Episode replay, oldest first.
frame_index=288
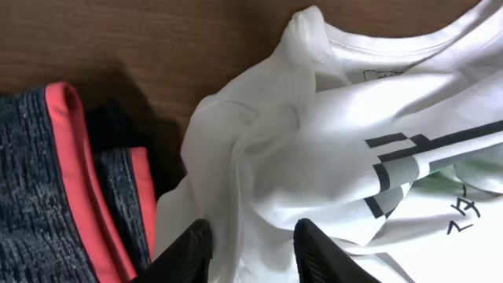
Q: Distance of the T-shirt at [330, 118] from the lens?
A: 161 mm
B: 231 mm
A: A
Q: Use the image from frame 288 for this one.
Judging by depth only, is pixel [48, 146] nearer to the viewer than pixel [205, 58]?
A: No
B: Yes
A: B
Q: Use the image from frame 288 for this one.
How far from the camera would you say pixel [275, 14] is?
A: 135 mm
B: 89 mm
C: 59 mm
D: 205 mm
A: D
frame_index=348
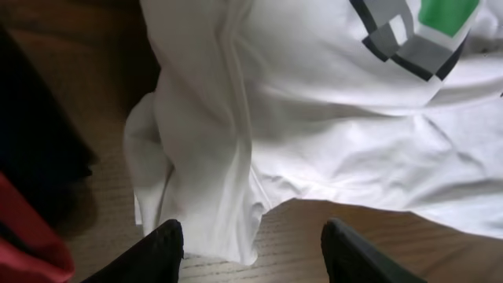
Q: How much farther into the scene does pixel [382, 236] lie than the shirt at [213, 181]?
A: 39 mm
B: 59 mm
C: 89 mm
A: B
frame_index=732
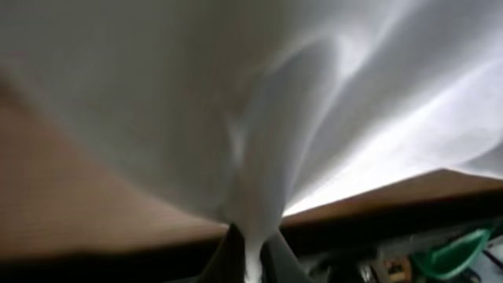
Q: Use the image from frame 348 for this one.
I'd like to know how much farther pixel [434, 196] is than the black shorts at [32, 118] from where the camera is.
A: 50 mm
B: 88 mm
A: B
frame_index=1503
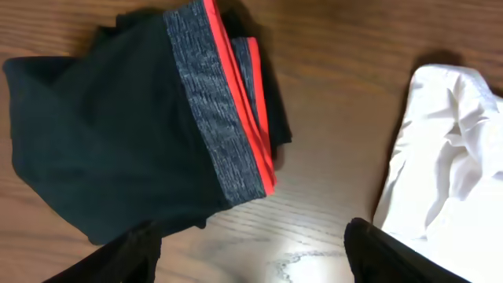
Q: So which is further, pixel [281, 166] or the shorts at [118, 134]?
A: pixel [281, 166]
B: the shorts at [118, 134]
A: A
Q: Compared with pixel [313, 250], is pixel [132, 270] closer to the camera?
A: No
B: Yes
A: B
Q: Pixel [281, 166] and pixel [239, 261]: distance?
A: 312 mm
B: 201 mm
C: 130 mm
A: C
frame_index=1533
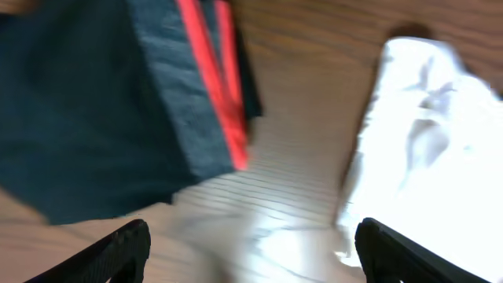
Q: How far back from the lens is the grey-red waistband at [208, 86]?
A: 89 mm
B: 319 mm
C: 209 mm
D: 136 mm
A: C
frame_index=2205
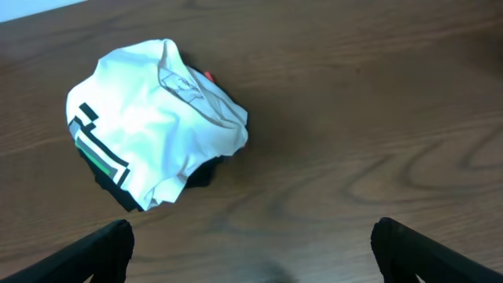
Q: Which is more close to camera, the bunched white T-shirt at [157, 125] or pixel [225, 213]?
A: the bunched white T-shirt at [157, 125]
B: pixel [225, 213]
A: A
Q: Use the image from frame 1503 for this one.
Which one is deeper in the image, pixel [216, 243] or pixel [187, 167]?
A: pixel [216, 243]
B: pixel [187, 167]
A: A
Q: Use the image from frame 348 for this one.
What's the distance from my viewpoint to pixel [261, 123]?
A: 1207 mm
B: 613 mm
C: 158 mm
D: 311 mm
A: C
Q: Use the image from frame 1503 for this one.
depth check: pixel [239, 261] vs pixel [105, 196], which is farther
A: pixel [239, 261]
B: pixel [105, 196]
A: A
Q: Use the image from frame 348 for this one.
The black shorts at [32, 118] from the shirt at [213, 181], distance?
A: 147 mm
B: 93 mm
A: B
